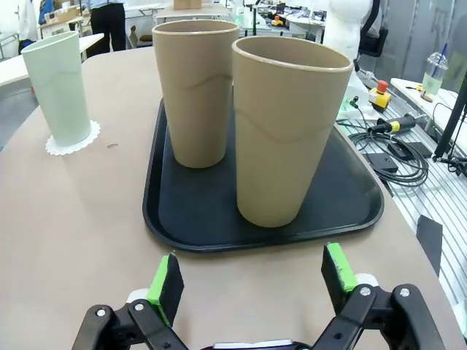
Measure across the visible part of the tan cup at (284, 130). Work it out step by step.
Real size ≈ 7.2 cm
Endpoints: (235, 132), (330, 130)
Apparent size = sqrt((330 - 235)^2 + (132 - 130)^2) = 95 px
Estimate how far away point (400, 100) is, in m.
0.907
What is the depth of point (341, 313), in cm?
7.7
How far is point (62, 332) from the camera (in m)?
0.155
